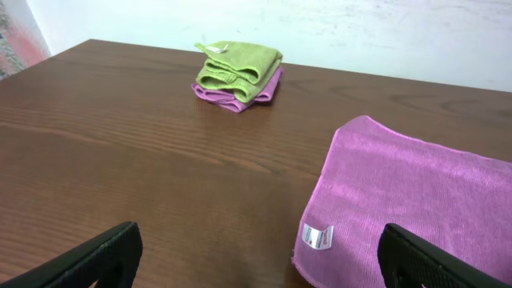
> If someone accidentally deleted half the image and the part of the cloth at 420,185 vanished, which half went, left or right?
right
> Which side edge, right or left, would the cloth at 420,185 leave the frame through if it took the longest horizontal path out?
left
